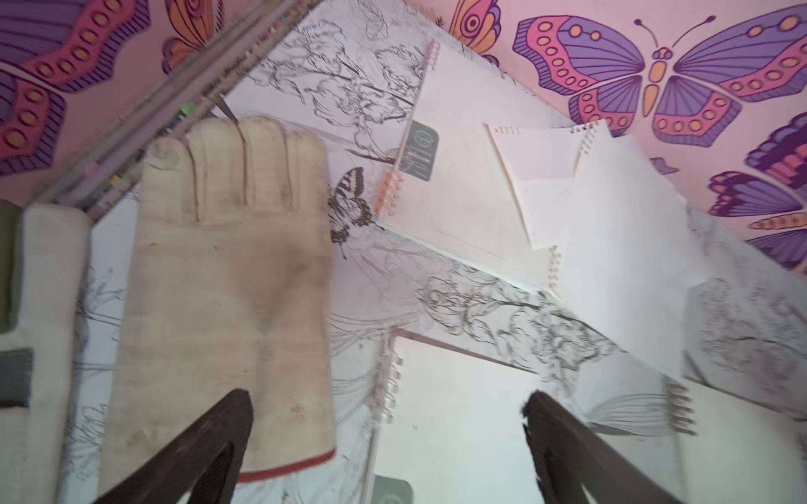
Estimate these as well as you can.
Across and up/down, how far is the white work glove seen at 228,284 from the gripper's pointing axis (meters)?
left 0.111 meters / down 0.021 meters

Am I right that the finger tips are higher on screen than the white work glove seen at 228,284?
no

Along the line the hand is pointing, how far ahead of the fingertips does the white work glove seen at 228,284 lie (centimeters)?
roughly 10.0 centimeters

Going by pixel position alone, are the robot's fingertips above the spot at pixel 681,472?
yes

